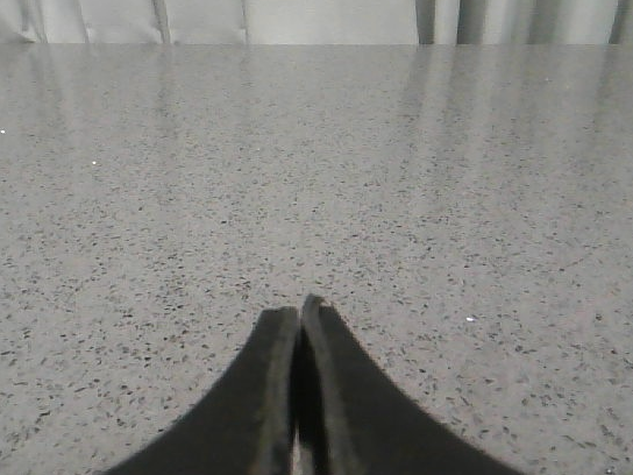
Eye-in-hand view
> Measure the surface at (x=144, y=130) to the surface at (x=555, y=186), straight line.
0.274 m
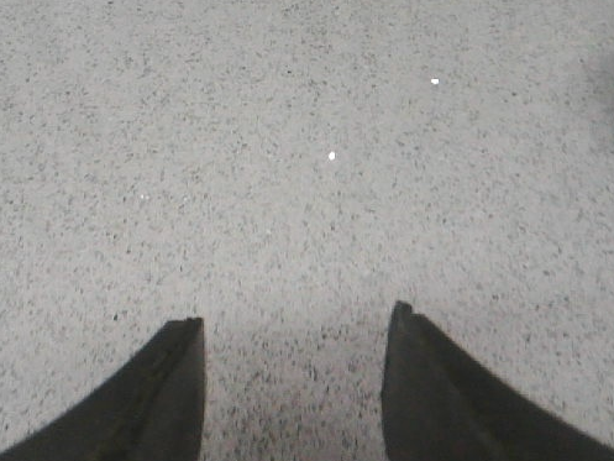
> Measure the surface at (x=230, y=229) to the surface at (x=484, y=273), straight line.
0.142 m
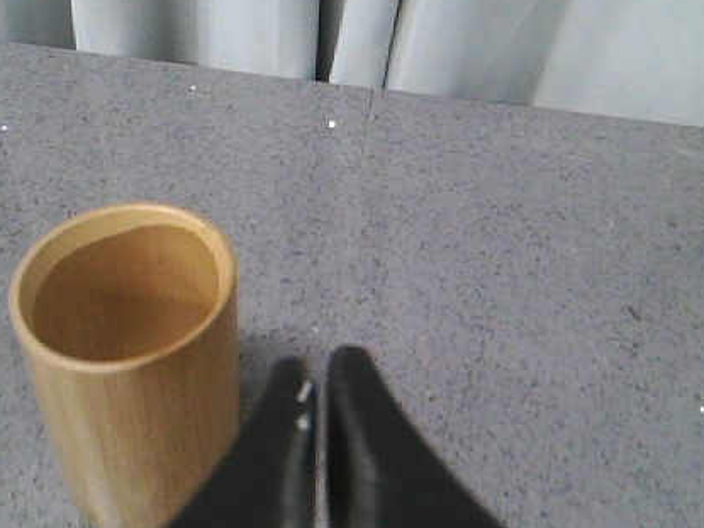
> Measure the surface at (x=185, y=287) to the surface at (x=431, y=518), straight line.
0.286 m
